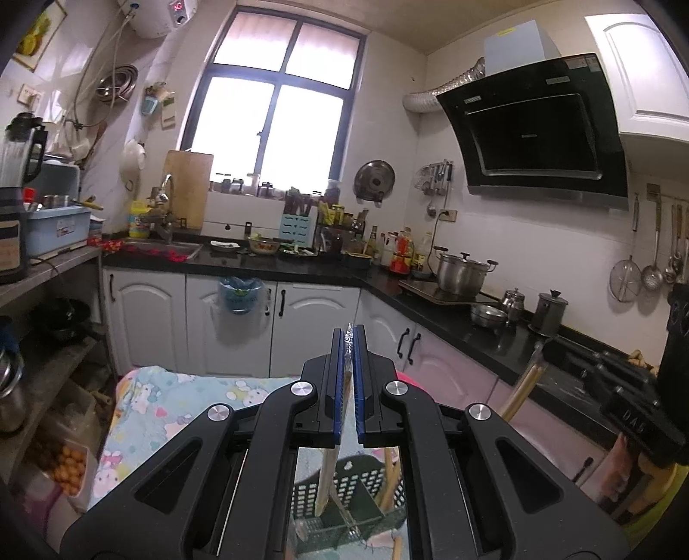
point (276, 66) distance from viewpoint: 1.44 metres
which farther the cartoon-print cloth at (172, 388) or point (454, 107): Point (454, 107)
point (494, 136) distance to camera: 0.97 metres
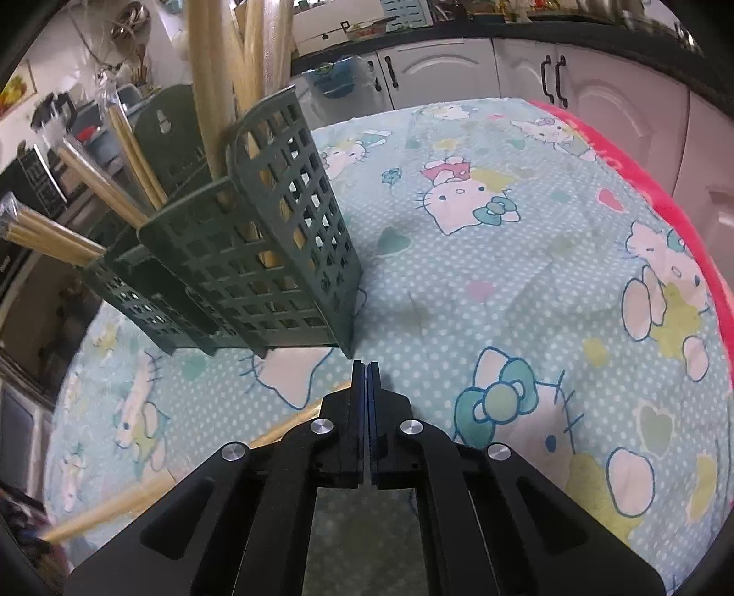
point (287, 485) distance from viewpoint: 0.05 metres
which farther point (407, 185) or point (462, 397): Point (407, 185)
point (267, 394) distance to camera: 0.14 metres
